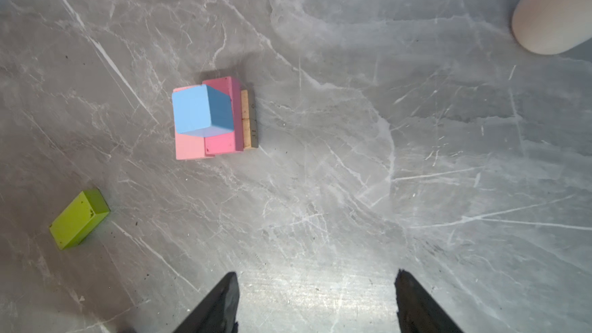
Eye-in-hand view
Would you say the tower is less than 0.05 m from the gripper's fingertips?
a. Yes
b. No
b

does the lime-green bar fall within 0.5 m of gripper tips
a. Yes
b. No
a

